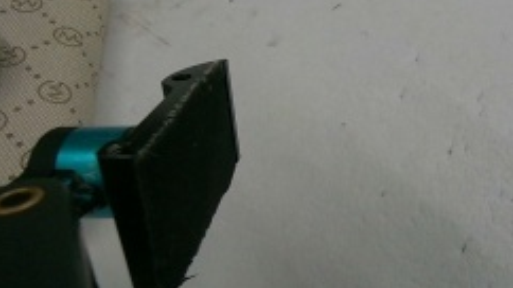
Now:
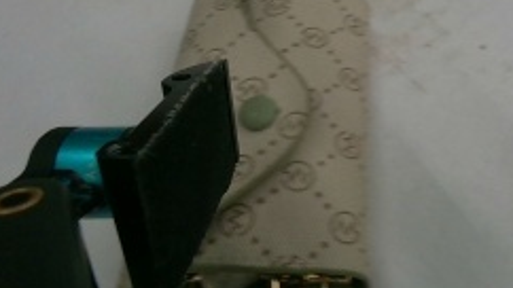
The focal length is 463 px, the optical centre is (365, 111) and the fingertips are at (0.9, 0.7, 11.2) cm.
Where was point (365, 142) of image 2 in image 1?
[85, 91]
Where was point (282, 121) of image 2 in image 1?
out of view
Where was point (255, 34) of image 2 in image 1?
out of view
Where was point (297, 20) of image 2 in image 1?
out of view
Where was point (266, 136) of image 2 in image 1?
out of view
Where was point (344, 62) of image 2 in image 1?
[60, 22]
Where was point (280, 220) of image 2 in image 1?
out of view
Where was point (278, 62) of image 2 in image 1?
out of view
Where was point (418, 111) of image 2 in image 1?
[161, 62]
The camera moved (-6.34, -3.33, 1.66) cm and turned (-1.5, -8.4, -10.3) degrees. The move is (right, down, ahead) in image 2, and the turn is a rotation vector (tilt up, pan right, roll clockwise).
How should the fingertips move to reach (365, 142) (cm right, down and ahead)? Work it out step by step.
Match in image 1: (85, 91)
Lens distortion: small
Without the rotation = (85, 91) rotated by (1.5, 8.4, 10.3) degrees = (178, 40)
Disparity in x = 178 - 365 = -187 px
Pixels from centre = 178 - 365 = -187 px
Depth = (focal length * move right - pixels from centre * move ahead) / disparity = (463 * (-6.34) - (-187) * 1.66) / (-187) = (-2935.42 - (-310.42)) / (-187) = -2625 / (-187) = 14.0 cm
Right of the camera = (x - centre x) * depth / focal length = (365 - 365) * 14.0 / 463 = 0.0 cm
Down from the camera = (y - centre y) * depth / focal length = (142 - 111) * 14.0 / 463 = 0.9 cm
From the fingertips = (right, down, depth) - fingertips = (0.0, 0.9, 14.0) - (0.9, 0.7, 11.2) = (-0.9, 0.2, 2.8) cm
Between the fingers? no
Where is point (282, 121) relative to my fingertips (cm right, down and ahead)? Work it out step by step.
Match in image 1: out of view, so can't triangulate
Depth ≈ 12.0 cm
Right of the camera = (x - centre x) * depth / focal length = (282 - 365) * 12.0 / 463 = -2.2 cm
Down from the camera = (y - centre y) * depth / focal length = (121 - 111) * 12.0 / 463 = 0.3 cm
From the fingertips = (right, down, depth) - fingertips = (-2.2, 0.3, 12.0) - (0.9, 0.7, 11.2) = (-3.1, -0.4, 0.8) cm
Between the fingers? maybe
